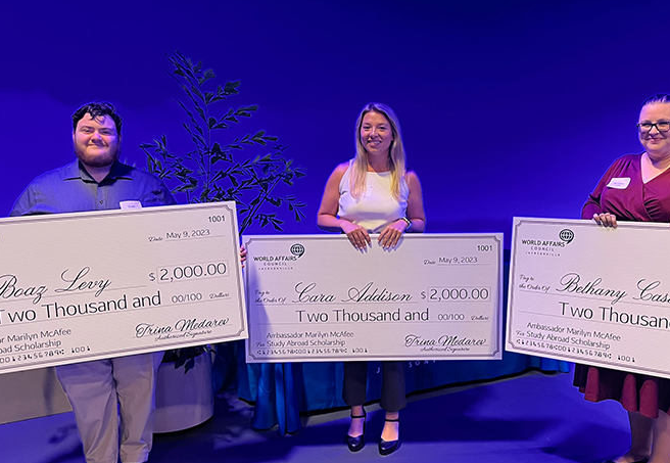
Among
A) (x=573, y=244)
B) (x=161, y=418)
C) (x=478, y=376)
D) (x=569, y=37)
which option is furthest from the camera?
(x=569, y=37)

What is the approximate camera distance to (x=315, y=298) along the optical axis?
2.26m

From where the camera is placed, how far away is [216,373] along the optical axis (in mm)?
3037

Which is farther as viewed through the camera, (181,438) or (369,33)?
(369,33)

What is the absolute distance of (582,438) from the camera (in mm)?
2412

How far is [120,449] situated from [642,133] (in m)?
2.20

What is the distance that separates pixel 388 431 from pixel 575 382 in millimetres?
799

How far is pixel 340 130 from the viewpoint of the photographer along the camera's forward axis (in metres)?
4.15

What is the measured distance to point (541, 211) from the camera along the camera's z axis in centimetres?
442

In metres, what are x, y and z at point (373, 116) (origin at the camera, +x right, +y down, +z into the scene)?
(0.15, -0.44, 2.22)

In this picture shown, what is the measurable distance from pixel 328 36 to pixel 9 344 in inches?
116

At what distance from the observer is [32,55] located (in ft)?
10.4

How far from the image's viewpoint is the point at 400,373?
235cm

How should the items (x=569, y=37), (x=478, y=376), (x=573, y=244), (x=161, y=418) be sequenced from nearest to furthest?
(x=573, y=244) → (x=161, y=418) → (x=478, y=376) → (x=569, y=37)

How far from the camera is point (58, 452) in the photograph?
98.1 inches

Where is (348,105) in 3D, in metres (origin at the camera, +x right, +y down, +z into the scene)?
(0.11, -0.90, 4.17)

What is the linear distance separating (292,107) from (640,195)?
2646 millimetres

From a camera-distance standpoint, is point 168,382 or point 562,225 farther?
point 168,382

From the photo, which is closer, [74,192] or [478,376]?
[74,192]

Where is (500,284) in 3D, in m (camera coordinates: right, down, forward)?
(0.67, 0.21, 2.24)

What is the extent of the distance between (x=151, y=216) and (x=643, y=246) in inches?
66.1

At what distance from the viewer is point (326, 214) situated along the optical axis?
7.77ft

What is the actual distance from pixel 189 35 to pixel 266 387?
2289 mm
